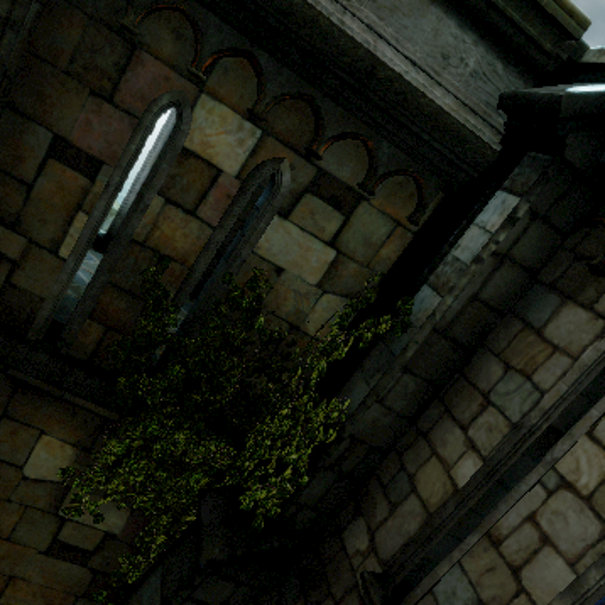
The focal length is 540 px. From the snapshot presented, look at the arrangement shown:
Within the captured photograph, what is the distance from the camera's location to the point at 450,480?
160 inches

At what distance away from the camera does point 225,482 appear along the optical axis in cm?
546

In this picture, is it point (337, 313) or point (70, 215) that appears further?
point (337, 313)

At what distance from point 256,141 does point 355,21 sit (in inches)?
44.6

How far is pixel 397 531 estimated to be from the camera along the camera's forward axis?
422cm

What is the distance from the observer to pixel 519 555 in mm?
3342

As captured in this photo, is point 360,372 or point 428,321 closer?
point 428,321

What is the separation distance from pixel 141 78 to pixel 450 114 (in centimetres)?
242

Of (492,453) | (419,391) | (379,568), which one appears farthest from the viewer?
(419,391)

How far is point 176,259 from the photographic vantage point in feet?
15.6

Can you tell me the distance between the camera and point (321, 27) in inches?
158

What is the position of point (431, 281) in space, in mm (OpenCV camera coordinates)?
(1051, -163, 4673)

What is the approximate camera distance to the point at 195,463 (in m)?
5.42

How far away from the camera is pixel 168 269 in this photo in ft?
15.7

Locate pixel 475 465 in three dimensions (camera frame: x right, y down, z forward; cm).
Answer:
(121, 117, 394)

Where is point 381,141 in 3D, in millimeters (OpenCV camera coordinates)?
(626, -1336, 4686)

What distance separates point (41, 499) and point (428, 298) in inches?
169

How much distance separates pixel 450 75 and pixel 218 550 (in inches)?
176

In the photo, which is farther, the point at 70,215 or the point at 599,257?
the point at 70,215

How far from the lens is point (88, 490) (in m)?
5.21

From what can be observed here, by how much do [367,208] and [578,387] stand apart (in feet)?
7.38

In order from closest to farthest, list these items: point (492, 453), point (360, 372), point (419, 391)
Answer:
point (492, 453) → point (419, 391) → point (360, 372)

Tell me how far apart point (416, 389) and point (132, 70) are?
11.1 ft
